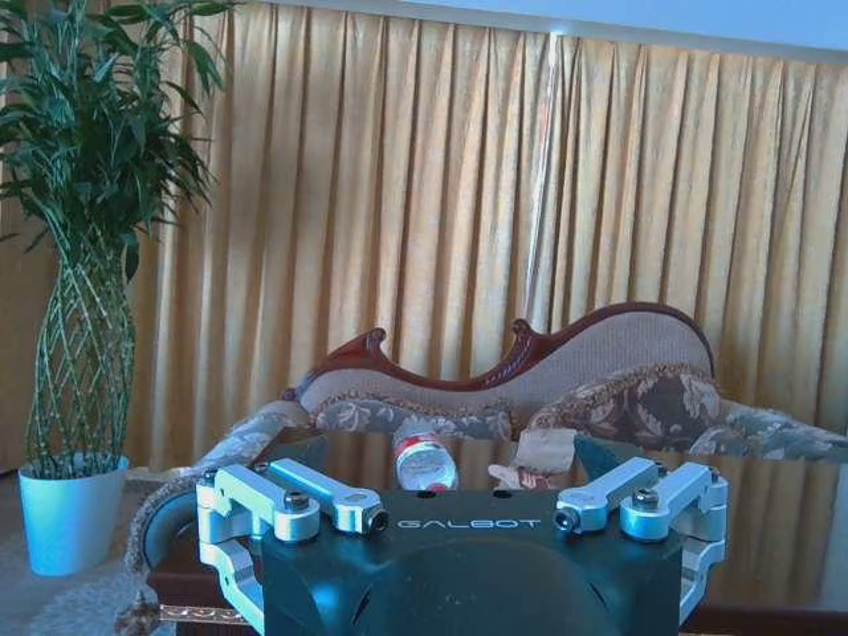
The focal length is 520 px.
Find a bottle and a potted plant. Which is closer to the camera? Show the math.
Bottle: pixel (425, 467), depth ≈ 62.0 cm
Potted plant: pixel (101, 164), depth ≈ 170.7 cm
Comparison: 62.0 < 170.7
Closer to the camera: bottle
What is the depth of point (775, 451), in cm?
140.3
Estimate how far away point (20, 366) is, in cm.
243.5
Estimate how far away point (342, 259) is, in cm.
253.9
